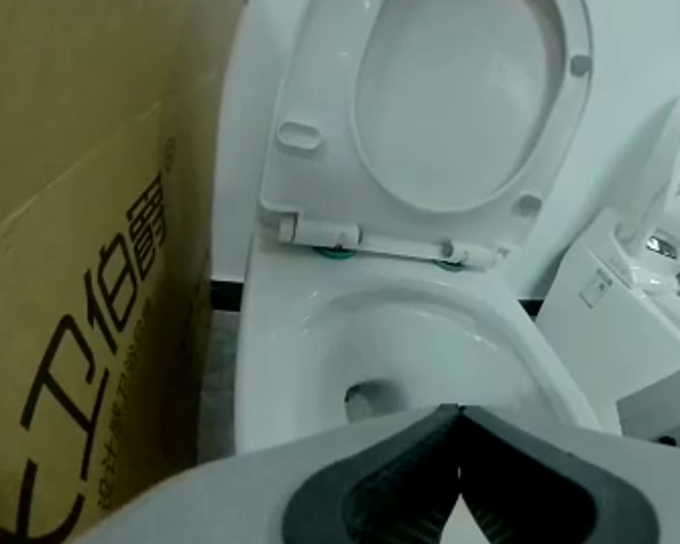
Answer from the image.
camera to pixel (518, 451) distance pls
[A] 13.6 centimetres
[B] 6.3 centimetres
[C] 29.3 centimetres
[B]
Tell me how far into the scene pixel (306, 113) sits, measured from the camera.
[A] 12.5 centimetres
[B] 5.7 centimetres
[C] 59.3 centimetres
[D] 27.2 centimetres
[D]
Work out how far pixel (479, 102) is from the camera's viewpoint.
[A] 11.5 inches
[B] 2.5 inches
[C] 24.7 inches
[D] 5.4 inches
[A]
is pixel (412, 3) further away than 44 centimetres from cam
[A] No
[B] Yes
[A]
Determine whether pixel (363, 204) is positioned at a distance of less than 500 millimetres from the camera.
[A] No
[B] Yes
[B]
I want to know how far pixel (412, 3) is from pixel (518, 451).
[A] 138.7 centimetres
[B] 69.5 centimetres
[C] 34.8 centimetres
[C]
